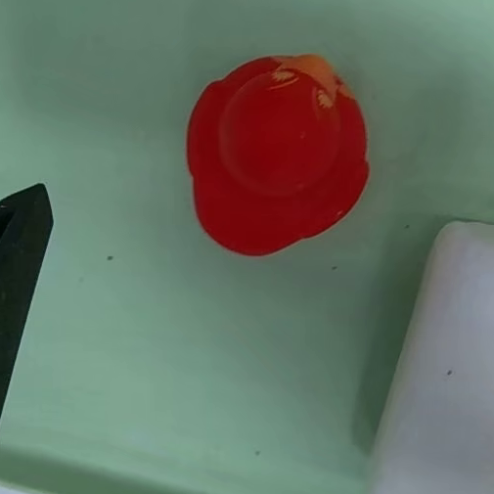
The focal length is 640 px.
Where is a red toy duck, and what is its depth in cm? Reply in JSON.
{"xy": [275, 131], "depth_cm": 13.9}
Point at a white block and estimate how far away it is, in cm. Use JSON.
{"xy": [492, 473], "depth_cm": 16.2}
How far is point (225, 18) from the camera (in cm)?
17.5
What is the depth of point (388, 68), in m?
0.169
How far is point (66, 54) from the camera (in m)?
0.188
